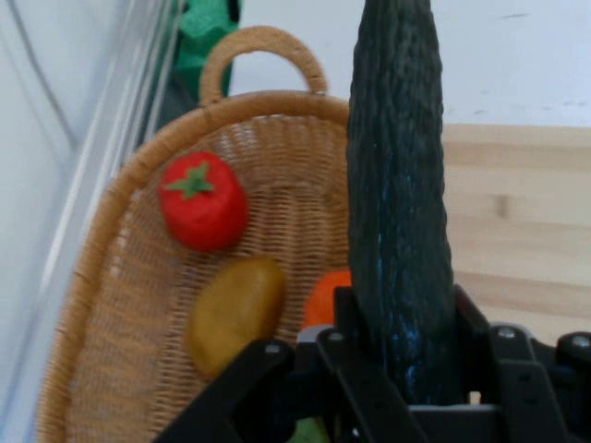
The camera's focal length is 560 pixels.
1. If you numbered the cucumber and the tomato at (201, 200) from left to right, which would get number 1: the cucumber or the tomato at (201, 200)?
the tomato
2. If a person described the tomato at (201, 200) as being to the left of the cucumber here, did they make an error?
no
3. Trimming the picture strip by strip from its top, does the cucumber survive longer than the potato?
no
4. If the potato were perfectly sharp in this shot, would any blur on the cucumber come from it being behind the focus or in front of the focus?
in front of the focus
5. Suppose I mirror this picture across its horizontal axis. Would the basket at (120, 276) then appear on the left or right?
left
